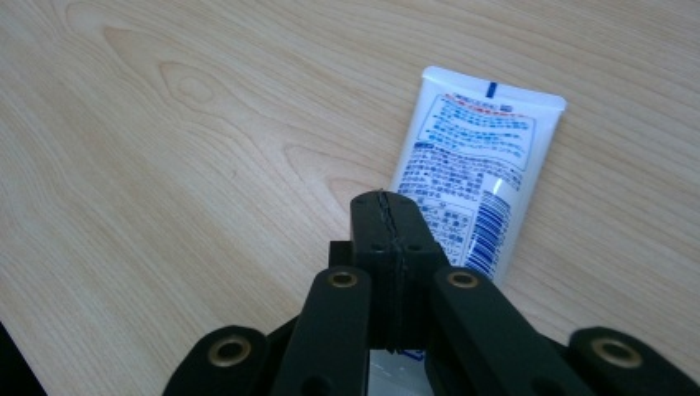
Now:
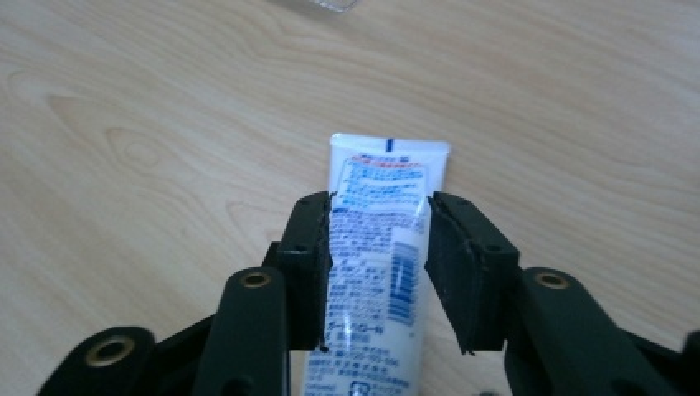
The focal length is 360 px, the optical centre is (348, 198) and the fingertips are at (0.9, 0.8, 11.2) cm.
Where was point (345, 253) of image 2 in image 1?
[423, 191]
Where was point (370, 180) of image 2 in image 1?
[463, 122]
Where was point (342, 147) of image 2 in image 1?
[435, 82]
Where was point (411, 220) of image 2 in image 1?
[508, 172]
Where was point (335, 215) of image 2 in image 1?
[418, 149]
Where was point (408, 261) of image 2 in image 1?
[497, 215]
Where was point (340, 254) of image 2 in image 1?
[417, 192]
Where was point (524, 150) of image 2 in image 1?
[642, 105]
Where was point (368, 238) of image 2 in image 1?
[453, 180]
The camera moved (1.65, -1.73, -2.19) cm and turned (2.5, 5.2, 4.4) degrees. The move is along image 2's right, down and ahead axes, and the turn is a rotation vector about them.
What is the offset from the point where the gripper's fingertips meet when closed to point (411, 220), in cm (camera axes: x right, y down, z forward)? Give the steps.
Match in image 1: (508, 172)
Lens distortion: small
Without the rotation = (508, 172) rotated by (-2.5, -5.2, -4.4) degrees = (468, 178)
Shift in x = 468 - 411 = 57 px
Pixels from centre = 468 - 348 = 120 px
Depth = (focal length × move right - pixels from centre × move ahead) / shift = (360 × 1.65 - 120 × (-2.19)) / 57 = (594 - (-262.8)) / 57 = 856.8 / 57 = 15.0 cm
Right of the camera = (x - centre x) × depth / focal length = (411 - 348) × 15.0 / 360 = 2.6 cm
Down from the camera = (y - centre y) × depth / focal length = (220 - 198) × 15.0 / 360 = 0.9 cm
From the fingertips = (right, down, depth) - fingertips = (2.6, 0.9, 15.0) - (0.9, 0.8, 11.2) = (1.7, 0.1, 3.8) cm
Between the fingers? no
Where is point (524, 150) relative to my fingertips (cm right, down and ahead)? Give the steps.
Match in image 1: (642, 105)
Lens distortion: small
Without the rotation = (642, 105) rotated by (-2.5, -5.2, -4.4) degrees = (582, 108)
Shift in x = 582 - 524 = 58 px
Pixels from centre = 582 - 348 = 234 px
Depth = (focal length × move right - pixels from centre × move ahead) / shift = (360 × 1.65 - 234 × (-2.19)) / 58 = (594 - (-512.46)) / 58 = 1106.46 / 58 = 19.1 cm
Right of the camera = (x - centre x) × depth / focal length = (524 - 348) × 19.1 / 360 = 9.3 cm
Down from the camera = (y - centre y) × depth / focal length = (150 - 198) × 19.1 / 360 = -2.5 cm
From the fingertips = (right, down, depth) - fingertips = (9.3, -2.5, 19.1) - (0.9, 0.8, 11.2) = (8.4, -3.3, 7.9) cm
Between the fingers? no
